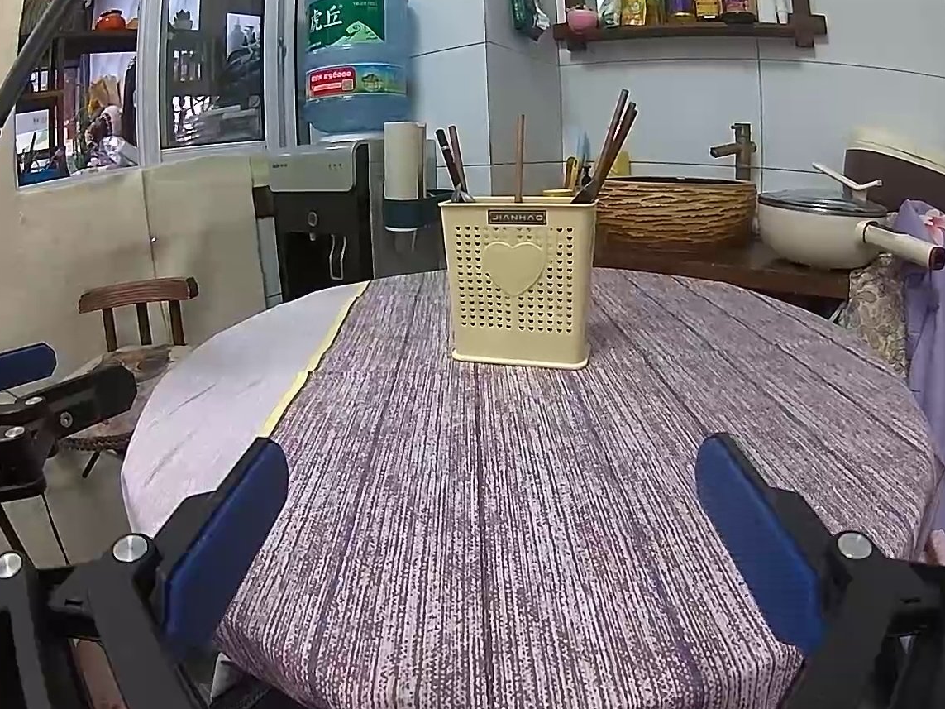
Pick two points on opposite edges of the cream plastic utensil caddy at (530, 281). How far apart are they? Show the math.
Actual size ≈ 13.3 cm
Opposite edges: (448, 277), (590, 284)
Size in the image = sqrt((590 - 448)^2 + (284 - 277)^2) = 142 px
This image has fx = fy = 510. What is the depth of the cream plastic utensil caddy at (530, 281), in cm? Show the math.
Depth = focal length * actual size / size in the image = 510 * 13.3 / 142 = 47.8 cm
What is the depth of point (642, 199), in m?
0.974
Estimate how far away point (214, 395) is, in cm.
42.3
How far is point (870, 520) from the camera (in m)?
0.218
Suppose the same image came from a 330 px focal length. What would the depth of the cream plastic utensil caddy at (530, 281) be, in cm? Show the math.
Depth = focal length * actual size / size in the image = 330 * 13.3 / 142 = 30.9 cm
